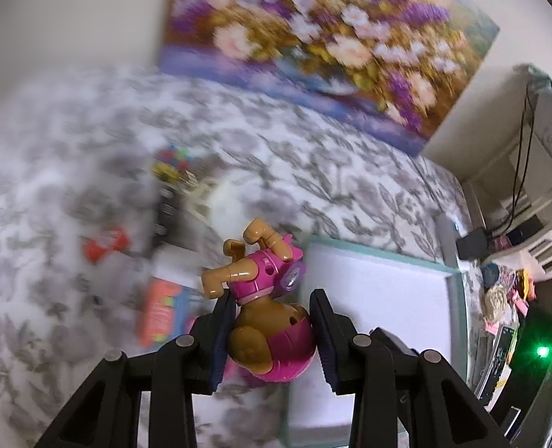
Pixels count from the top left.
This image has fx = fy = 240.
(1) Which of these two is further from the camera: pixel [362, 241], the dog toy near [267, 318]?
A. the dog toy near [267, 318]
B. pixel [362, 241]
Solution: B
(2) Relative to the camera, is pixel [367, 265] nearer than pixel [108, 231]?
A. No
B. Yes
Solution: A
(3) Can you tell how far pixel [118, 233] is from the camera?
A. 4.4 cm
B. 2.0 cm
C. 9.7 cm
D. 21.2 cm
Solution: D
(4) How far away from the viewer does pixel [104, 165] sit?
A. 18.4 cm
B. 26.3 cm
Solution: B
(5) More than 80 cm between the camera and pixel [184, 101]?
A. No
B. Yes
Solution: A
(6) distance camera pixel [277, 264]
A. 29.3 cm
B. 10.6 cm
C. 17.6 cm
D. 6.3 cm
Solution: B
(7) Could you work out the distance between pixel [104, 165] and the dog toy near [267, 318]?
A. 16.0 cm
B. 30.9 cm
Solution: B
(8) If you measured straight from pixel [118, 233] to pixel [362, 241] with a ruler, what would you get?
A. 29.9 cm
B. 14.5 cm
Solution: A
